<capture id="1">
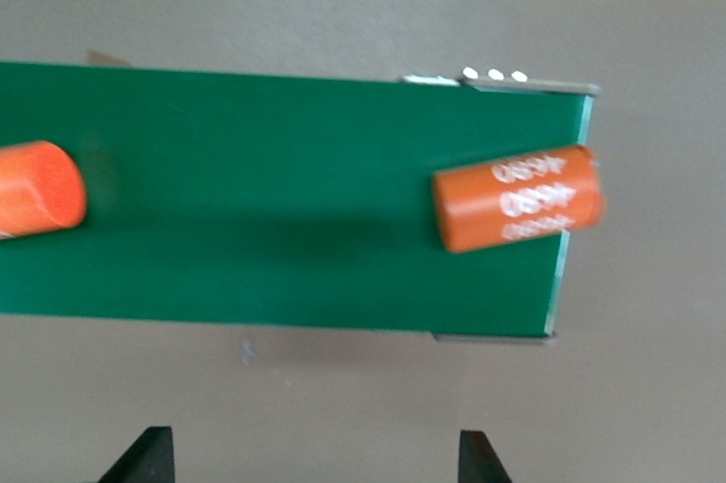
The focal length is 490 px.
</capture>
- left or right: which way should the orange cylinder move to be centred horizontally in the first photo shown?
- left
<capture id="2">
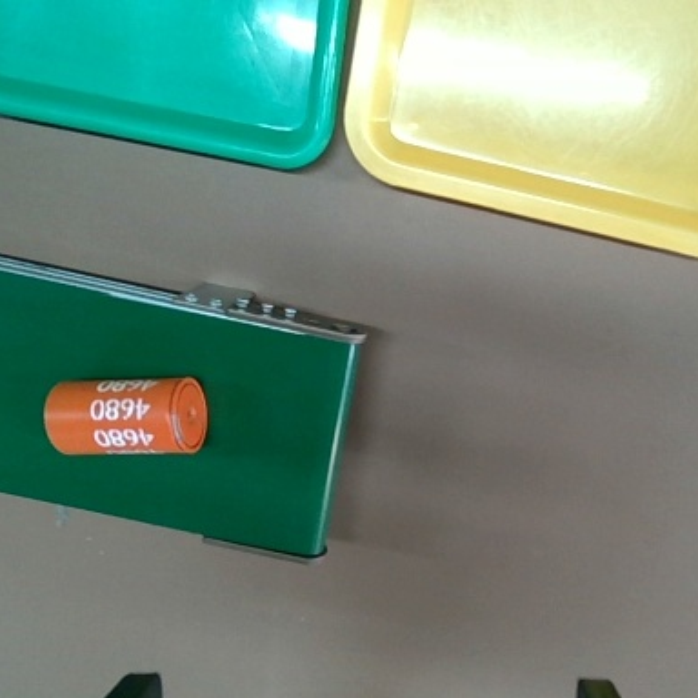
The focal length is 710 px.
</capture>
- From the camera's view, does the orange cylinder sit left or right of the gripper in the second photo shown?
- left
